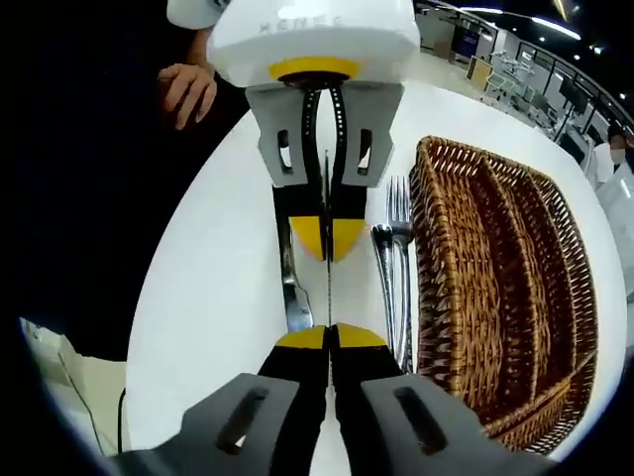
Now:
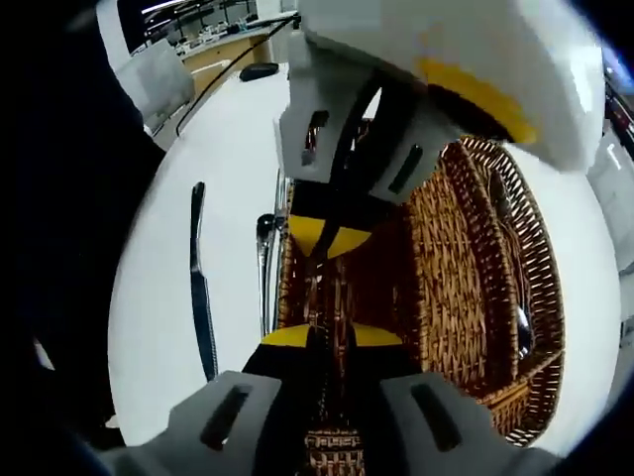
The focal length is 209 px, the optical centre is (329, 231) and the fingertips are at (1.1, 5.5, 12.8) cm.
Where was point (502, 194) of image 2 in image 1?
[549, 223]
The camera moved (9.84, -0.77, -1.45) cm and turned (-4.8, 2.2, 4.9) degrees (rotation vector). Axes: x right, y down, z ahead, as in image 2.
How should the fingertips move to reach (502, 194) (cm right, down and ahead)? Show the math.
Match in image 1: (549, 223)
Lens distortion: too large to triangulate
Depth by eye ~ 18.3 cm
Right of the camera ~ 20.7 cm
Down from the camera ~ -4.4 cm
Offset = (right, down, depth) - fingertips = (20.7, -4.4, 18.3) - (1.1, 5.5, 12.8) = (19.6, -9.9, 5.5) cm
Is that point where the fingertips would close? no
